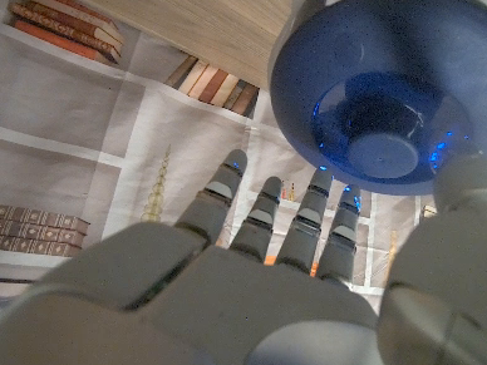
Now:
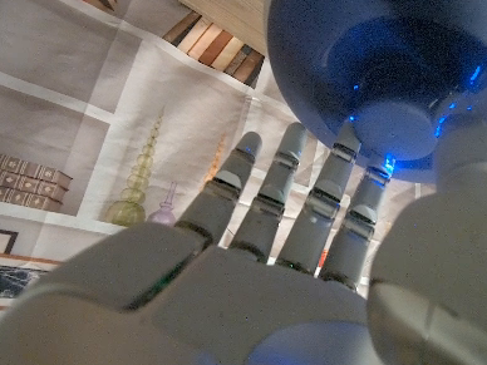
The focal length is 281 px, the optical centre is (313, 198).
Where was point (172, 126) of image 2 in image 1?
[179, 162]
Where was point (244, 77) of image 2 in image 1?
[241, 109]
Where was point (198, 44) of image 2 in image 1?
[197, 84]
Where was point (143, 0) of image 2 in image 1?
[144, 51]
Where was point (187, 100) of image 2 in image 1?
[191, 137]
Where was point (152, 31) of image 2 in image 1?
[154, 79]
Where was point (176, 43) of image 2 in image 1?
[177, 86]
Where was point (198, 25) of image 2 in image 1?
[196, 68]
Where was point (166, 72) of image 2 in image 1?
[169, 113]
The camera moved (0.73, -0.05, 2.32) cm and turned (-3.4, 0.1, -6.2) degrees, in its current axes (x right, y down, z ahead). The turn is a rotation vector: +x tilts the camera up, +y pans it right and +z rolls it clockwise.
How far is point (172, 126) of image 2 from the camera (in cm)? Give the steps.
In image 1: (179, 162)
Lens distortion: small, but non-square pixels can throw off triangulation
Estimated depth ≈ 52.0 cm
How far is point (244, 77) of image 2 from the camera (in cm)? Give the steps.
In image 1: (241, 109)
Lens distortion: small, but non-square pixels can throw off triangulation
Estimated depth ≈ 59.2 cm
